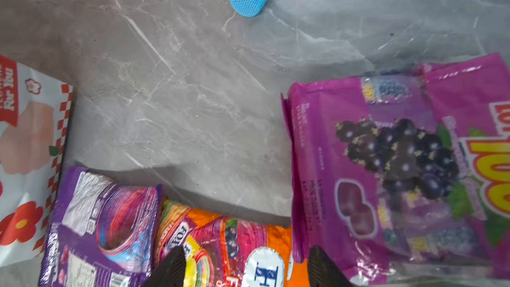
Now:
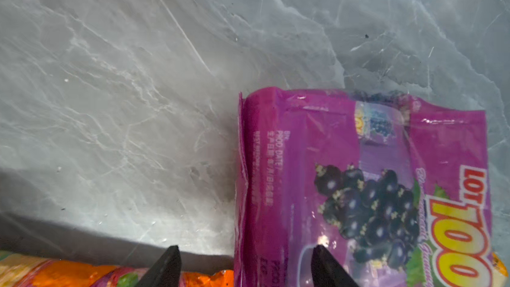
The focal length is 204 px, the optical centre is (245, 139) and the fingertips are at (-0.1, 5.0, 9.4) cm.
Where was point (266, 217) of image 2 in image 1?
[302, 156]
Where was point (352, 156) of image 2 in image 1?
[364, 113]
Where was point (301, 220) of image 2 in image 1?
[329, 159]
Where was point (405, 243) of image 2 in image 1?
[440, 178]
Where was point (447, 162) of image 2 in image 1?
[474, 105]
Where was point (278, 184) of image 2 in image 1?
[306, 133]
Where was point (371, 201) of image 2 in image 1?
[390, 144]
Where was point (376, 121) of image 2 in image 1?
[385, 88]
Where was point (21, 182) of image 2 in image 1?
[179, 170]
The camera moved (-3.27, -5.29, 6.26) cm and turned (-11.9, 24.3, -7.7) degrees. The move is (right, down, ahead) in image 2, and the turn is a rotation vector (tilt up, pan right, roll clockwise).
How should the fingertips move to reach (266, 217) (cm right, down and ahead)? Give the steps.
Match in image 1: (302, 156)
Lens distortion: small
Corrected for the turn = (302, 156) rotated by (11.9, -24.3, 7.7) degrees = (214, 115)
Shift in y = 115 - 217 = -102 px
Pixels from centre = 115 - 139 = -24 px
Depth = (focal length * move down - pixels from centre * move ahead) / shift = (204 * (-5.29) - (-24) * 6.26) / (-102) = (-1079.16 - (-150.24)) / (-102) = -928.92 / (-102) = 9.1 cm
Right of the camera ≈ 0.9 cm
Down from the camera ≈ 3.3 cm
Offset = (right, down, depth) - fingertips = (0.9, 3.3, 9.1) - (-0.1, 5.0, 9.4) = (1.0, -1.7, -0.3) cm
Would closing now pinch that exact spot? maybe
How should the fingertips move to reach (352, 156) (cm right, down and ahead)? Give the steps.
Match in image 1: (364, 113)
Lens distortion: small
Corrected for the turn = (364, 113) rotated by (11.9, -24.3, 7.7) degrees = (273, 84)
Shift in x = 273 - 352 = -79 px
Pixels from centre = 273 - 245 = 28 px
Depth = (focal length * move right - pixels from centre * move ahead) / shift = (204 * (-3.27) - 28 * 6.26) / (-79) = (-667.08 - 175.28) / (-79) = -842.36 / (-79) = 10.7 cm
Right of the camera = (x - centre x) * depth / focal length = (352 - 245) * 10.7 / 204 = 5.6 cm
Down from the camera = (y - centre y) * depth / focal length = (156 - 139) * 10.7 / 204 = 0.9 cm
Offset = (right, down, depth) - fingertips = (5.6, 0.9, 10.7) - (-0.1, 5.0, 9.4) = (5.7, -4.1, 1.3) cm
Would closing now pinch that exact spot? no
